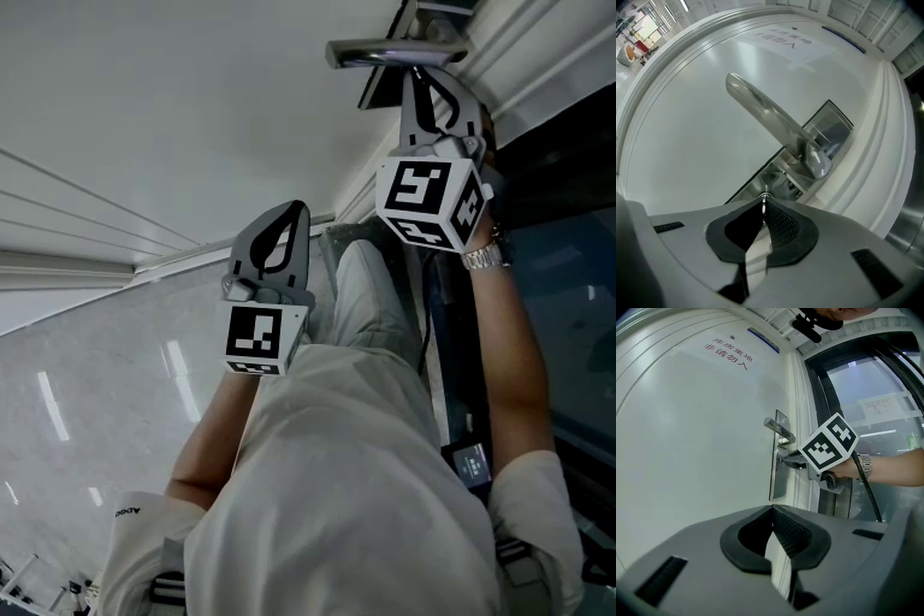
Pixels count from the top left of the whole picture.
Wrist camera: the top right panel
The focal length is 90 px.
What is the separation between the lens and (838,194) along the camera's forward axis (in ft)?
0.316

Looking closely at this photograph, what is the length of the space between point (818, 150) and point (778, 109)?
0.146 ft

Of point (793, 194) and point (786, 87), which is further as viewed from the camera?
point (786, 87)

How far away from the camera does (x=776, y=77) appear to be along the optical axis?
0.479 feet

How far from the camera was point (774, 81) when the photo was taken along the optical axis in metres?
0.145

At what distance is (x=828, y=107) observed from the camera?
0.445 ft

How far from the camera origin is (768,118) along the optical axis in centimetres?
7.0

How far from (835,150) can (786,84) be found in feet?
0.479

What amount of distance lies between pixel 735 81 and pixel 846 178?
6.62 inches

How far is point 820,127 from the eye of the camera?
132 millimetres

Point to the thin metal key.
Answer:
(764, 208)

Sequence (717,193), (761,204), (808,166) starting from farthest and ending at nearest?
(717,193) > (761,204) > (808,166)

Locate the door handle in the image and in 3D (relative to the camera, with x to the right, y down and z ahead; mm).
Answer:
(765,111), at (-4, -35, 69)

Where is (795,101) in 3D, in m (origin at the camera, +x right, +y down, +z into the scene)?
(0.045, -0.090, 0.140)

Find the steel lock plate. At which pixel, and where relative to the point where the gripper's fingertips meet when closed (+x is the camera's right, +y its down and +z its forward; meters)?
(839, 128), offset (0.130, -0.097, 0.025)

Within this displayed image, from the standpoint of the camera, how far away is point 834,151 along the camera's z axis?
0.421ft

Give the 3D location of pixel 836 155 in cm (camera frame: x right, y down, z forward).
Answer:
(10.8, 0.2, 13.0)

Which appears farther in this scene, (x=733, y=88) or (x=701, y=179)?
(x=701, y=179)

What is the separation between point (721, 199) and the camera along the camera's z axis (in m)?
0.125
